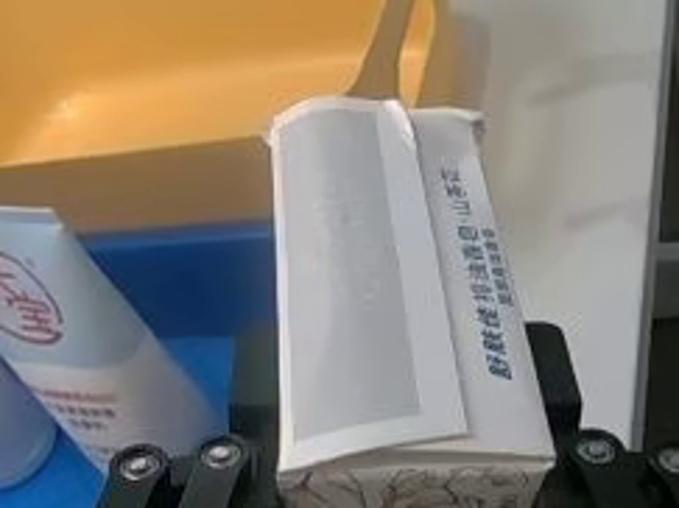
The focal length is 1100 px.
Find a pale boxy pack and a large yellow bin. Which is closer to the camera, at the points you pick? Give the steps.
Pale boxy pack: at (417, 434), depth ≈ 14.2 cm
Large yellow bin: at (124, 43), depth ≈ 60.3 cm
Comparison: 14.2 < 60.3
Answer: pale boxy pack
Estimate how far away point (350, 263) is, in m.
0.15
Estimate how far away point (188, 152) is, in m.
0.44
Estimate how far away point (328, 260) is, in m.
0.16
